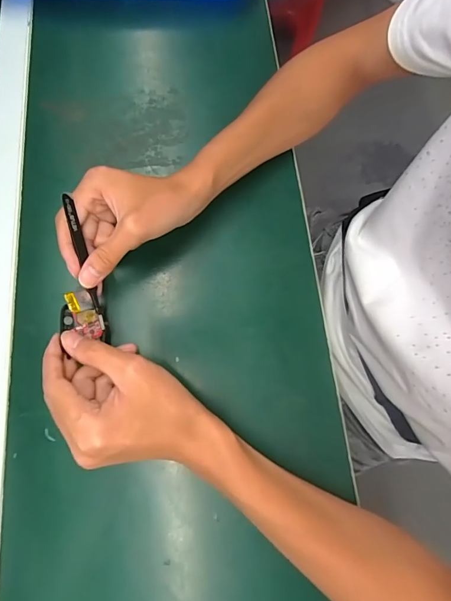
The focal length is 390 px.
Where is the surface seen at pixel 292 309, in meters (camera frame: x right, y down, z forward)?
(0.059, 0.002, 0.391)

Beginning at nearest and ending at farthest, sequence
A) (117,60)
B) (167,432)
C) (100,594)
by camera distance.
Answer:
(167,432) < (100,594) < (117,60)

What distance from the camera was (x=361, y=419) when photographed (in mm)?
543

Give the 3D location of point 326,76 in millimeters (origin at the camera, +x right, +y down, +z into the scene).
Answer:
(97, -224, 366)

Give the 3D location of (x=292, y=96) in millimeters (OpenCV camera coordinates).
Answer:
(63, -202, 361)

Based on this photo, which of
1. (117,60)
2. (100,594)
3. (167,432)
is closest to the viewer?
(167,432)

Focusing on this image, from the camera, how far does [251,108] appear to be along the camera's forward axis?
1.191ft

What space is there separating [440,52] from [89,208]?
309 mm

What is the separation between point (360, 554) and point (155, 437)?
16.0cm

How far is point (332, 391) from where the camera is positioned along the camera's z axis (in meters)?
0.384

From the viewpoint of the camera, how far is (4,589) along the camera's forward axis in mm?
336

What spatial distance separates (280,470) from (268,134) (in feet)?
0.943

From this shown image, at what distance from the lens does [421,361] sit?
1.143 feet

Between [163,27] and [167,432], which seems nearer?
[167,432]

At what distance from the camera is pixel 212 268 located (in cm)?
39.8

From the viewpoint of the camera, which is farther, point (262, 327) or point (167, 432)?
point (262, 327)

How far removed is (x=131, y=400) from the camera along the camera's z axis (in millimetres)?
282

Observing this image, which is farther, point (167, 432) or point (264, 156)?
point (264, 156)

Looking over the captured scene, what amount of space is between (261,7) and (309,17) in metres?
0.659

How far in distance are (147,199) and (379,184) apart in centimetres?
106.3

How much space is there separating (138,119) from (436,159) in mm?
295

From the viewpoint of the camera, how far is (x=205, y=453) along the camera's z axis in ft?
0.990

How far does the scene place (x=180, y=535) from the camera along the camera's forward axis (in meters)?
0.357
